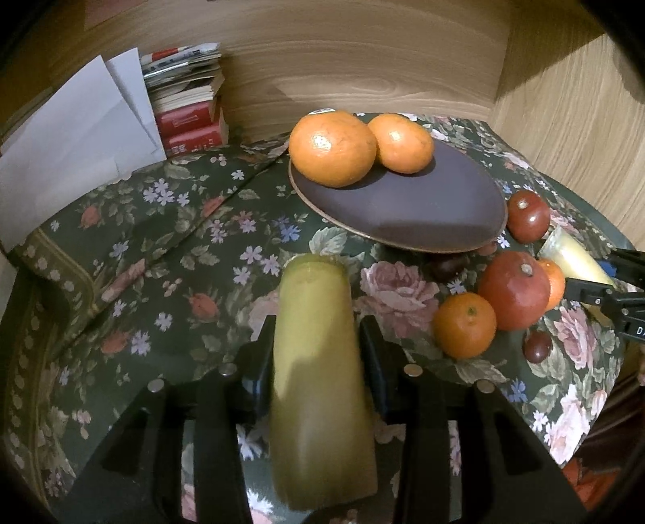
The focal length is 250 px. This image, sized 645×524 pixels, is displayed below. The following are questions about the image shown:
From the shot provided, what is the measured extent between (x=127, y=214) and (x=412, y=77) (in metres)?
0.426

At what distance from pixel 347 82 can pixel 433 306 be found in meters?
0.330

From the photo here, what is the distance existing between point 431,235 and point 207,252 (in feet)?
0.510

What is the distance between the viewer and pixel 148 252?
5.79 inches

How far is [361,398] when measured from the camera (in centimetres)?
7.4

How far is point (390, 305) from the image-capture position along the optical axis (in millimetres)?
134

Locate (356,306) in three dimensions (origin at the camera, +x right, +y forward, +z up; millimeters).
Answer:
(18, 133, -25)

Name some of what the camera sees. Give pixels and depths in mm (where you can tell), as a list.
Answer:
- small dark fruit [538, 347]
- mandarin [464, 325]: 99 mm
- dark brown plate [423, 210]: 183 mm
- big red tomato [514, 290]: 99 mm
- darker tomato [528, 216]: 151 mm

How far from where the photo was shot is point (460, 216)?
179 millimetres

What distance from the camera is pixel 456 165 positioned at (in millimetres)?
223

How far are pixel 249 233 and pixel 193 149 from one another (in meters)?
0.136

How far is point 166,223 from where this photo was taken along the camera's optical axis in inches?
6.58

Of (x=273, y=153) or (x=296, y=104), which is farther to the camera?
(x=296, y=104)

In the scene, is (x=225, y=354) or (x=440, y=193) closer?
(x=225, y=354)

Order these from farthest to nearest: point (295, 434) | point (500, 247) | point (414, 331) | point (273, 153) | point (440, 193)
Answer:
point (273, 153)
point (440, 193)
point (500, 247)
point (414, 331)
point (295, 434)

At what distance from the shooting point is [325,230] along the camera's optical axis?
0.172m

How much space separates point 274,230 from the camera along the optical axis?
0.172m

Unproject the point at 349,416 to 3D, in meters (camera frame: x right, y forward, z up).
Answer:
(0.008, 0.066, -0.049)
